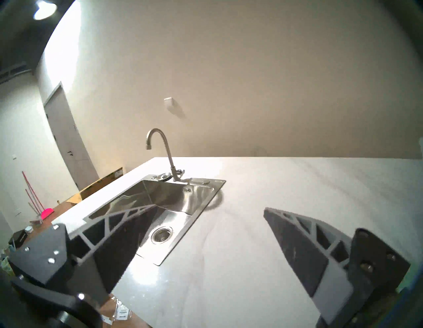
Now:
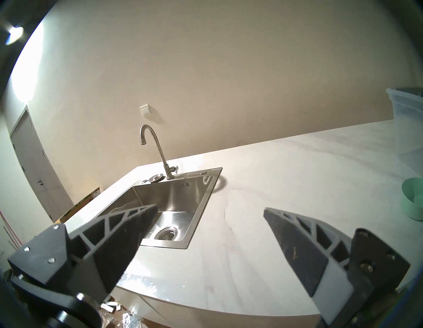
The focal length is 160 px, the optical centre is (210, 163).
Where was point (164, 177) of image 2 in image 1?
[171, 177]
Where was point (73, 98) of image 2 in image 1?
[103, 81]
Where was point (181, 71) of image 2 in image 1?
[206, 67]
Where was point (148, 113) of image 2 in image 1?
[171, 106]
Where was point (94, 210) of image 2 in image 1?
[104, 197]
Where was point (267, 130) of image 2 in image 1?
[290, 141]
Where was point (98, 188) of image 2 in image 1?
[121, 168]
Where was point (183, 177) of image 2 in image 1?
[186, 182]
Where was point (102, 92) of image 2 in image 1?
[130, 80]
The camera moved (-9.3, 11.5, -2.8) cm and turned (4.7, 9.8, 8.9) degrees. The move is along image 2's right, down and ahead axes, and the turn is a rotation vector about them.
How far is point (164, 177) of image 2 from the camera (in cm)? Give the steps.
In image 1: (171, 177)
Lens distortion: small
Without the rotation = (171, 177) rotated by (-4.7, -9.8, -8.9) degrees = (144, 200)
Shift in y = 200 - 177 = 23 px
Pixels from centre = 200 - 163 = 37 px
Depth = (focal length * move down - pixels from centre * move ahead) / shift = (160 * 11.5 - 37 * (-2.8)) / 23 = (1840 - (-103.6)) / 23 = 1943.6 / 23 = 84.5 cm
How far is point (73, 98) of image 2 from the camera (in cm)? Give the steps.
In image 1: (103, 81)
Lens distortion: too large to triangulate
Depth ~ 135.3 cm
